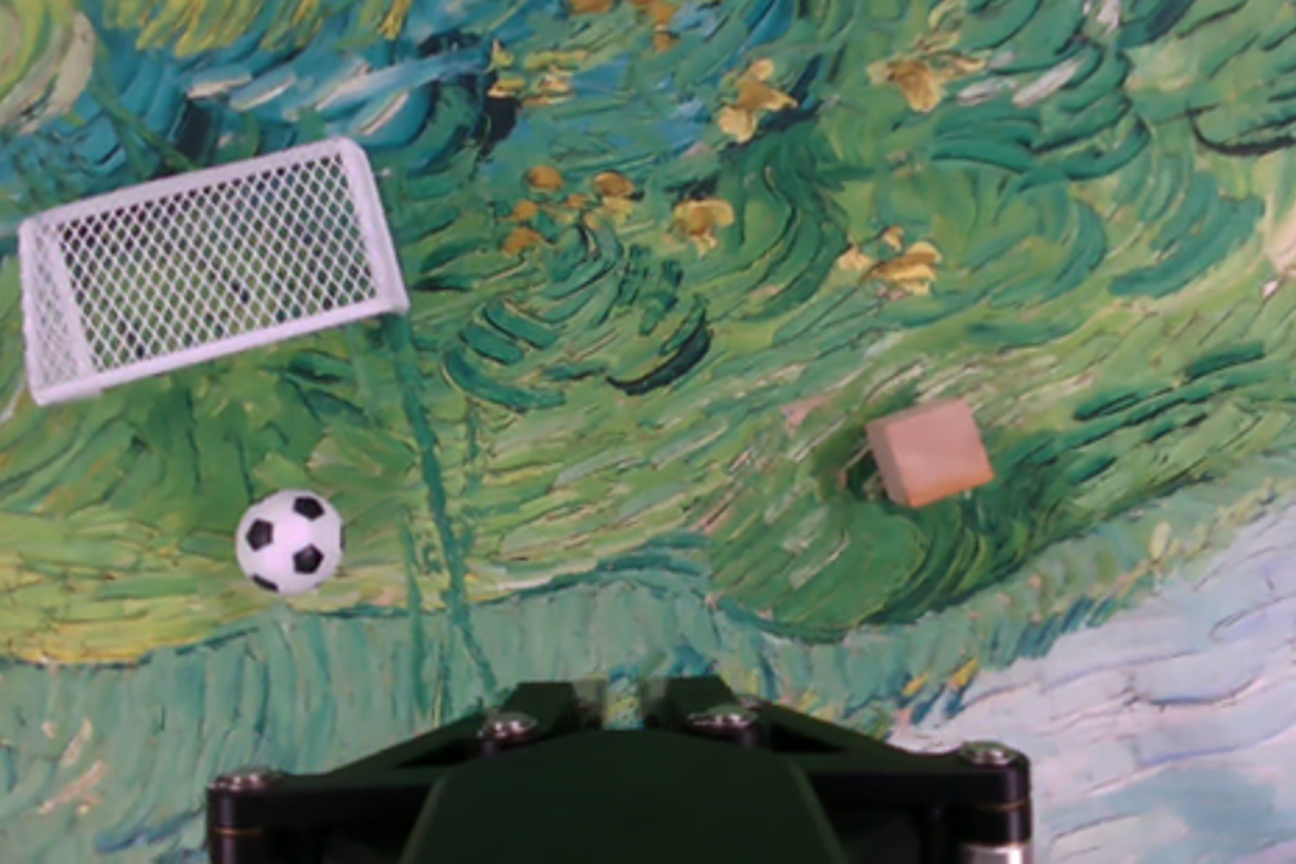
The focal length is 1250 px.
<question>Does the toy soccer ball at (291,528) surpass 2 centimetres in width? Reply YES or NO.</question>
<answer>YES</answer>
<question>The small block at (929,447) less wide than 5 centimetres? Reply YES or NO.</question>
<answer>YES</answer>
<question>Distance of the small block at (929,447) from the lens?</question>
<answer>43.6 centimetres</answer>
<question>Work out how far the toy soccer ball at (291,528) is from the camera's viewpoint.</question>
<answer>41.9 centimetres</answer>
